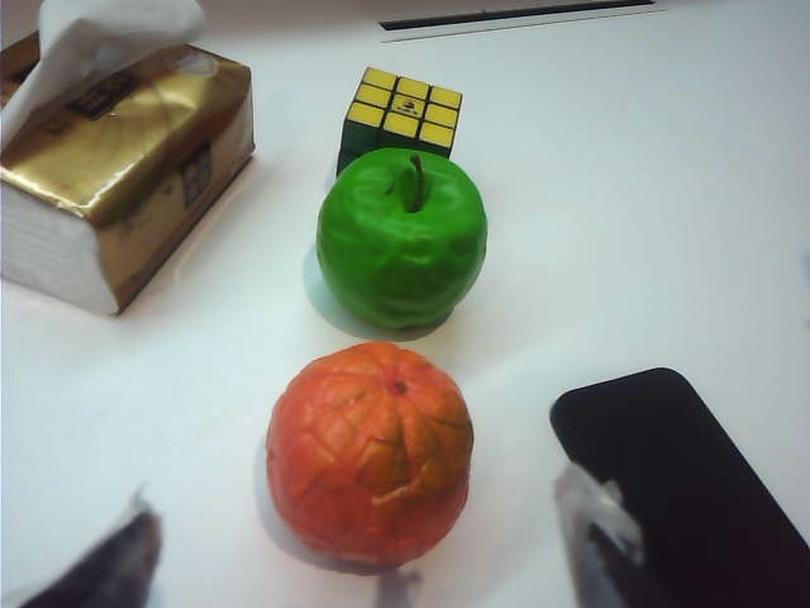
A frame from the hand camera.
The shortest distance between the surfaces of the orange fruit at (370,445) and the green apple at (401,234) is 4.7 centimetres.
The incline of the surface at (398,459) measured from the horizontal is 30°.
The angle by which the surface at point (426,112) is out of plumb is 90°.
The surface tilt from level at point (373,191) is 9°.
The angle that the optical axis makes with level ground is 49°.
